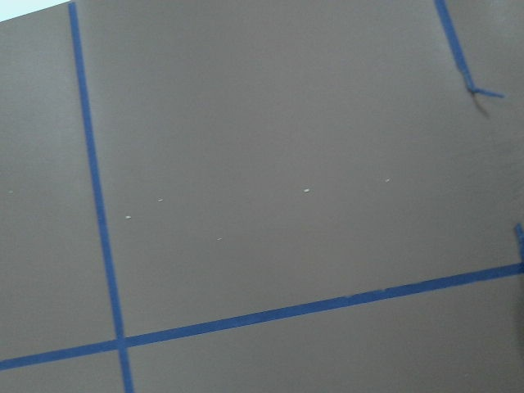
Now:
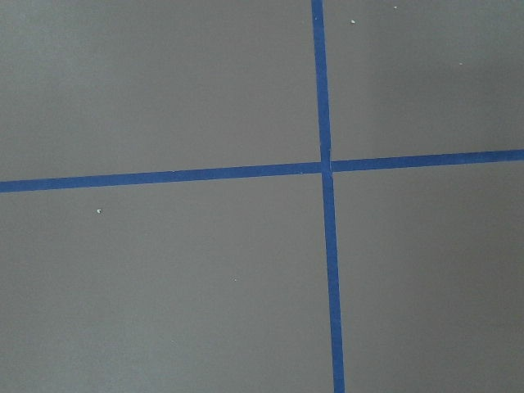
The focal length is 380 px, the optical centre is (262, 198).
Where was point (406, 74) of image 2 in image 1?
[179, 253]
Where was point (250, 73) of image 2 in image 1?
[55, 269]
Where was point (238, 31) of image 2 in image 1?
[45, 236]
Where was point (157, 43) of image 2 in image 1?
out of view
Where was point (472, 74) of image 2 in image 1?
[234, 245]
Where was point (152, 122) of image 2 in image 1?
out of view
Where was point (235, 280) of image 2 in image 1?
out of view
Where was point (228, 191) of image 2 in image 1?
[43, 373]
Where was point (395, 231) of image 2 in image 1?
out of view
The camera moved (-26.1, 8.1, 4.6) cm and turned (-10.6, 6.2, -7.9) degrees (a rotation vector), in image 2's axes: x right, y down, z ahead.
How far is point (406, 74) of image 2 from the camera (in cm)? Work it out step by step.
In image 1: (179, 253)
Lens distortion: small
Corrected for the turn = (179, 253) rotated by (10.6, -6.2, 7.9) degrees = (133, 168)
Parallax in x = 133 - 406 = -273 px
Pixels from centre = 133 - 262 = -129 px
Depth = (focal length * move right - pixels from centre * move ahead) / parallax = (380 * (-26.1) - (-129) * 4.6) / (-273) = (-9918 - (-593.4)) / (-273) = -9324.6 / (-273) = 34.2 cm
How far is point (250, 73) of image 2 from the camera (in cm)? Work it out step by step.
In image 1: (55, 269)
Lens distortion: small
Corrected for the turn = (55, 269) rotated by (10.6, -6.2, 7.9) degrees = (-3, 167)
Parallax in x = -3 - 250 = -253 px
Pixels from centre = -3 - 262 = -265 px
Depth = (focal length * move right - pixels from centre * move ahead) / parallax = (380 * (-26.1) - (-265) * 4.6) / (-253) = (-9918 - (-1219)) / (-253) = -8699 / (-253) = 34.4 cm
